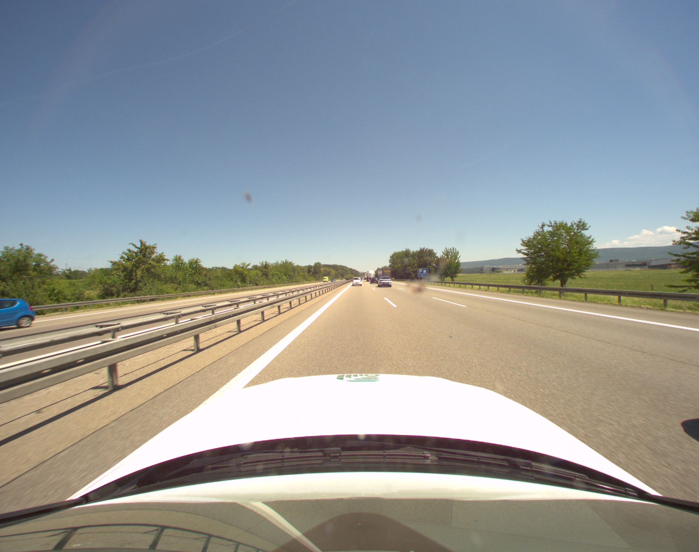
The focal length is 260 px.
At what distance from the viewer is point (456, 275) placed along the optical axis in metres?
54.8

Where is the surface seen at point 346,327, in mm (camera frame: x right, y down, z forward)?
(-94, 1539, 7977)

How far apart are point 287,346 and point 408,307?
8.41 m

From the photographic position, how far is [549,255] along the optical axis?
23562 mm

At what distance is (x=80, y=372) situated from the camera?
3.14 metres

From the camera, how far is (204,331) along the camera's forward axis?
5.53m

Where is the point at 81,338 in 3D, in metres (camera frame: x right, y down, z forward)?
(-5.66, 1.31, 5.70)

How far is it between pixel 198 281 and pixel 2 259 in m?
23.4

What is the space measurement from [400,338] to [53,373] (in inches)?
225

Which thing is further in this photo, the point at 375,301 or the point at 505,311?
the point at 375,301

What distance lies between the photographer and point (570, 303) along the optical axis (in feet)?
44.9

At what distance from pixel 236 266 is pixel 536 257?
55.1 metres

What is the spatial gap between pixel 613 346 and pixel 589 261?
21778 millimetres

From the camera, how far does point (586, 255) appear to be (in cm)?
2127

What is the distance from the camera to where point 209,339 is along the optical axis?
23.0 feet

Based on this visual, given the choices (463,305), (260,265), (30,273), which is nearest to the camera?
(463,305)

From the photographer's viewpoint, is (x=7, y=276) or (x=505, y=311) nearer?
(x=505, y=311)

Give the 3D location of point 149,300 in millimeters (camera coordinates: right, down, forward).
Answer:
(-23644, 2899, 31620)

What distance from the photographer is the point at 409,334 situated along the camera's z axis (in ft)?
22.4

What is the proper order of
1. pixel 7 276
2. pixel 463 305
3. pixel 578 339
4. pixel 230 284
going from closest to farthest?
pixel 578 339 → pixel 463 305 → pixel 7 276 → pixel 230 284

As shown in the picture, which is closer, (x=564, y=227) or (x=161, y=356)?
(x=161, y=356)

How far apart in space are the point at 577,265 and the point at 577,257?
665 millimetres

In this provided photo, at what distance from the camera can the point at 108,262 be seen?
29248 mm
